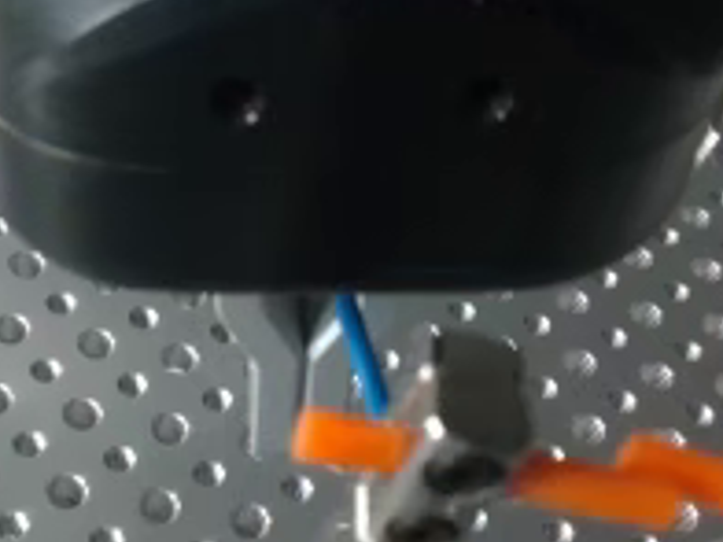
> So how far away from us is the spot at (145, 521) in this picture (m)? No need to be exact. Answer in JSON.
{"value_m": 0.23}
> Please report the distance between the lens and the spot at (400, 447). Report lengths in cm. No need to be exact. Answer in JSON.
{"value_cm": 6}
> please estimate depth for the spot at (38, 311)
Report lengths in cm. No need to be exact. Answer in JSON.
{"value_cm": 26}
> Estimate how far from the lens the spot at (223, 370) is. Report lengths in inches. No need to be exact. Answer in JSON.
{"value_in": 10}
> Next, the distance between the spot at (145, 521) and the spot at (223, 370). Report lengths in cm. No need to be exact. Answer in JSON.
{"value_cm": 4}
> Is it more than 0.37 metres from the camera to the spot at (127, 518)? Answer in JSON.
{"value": false}
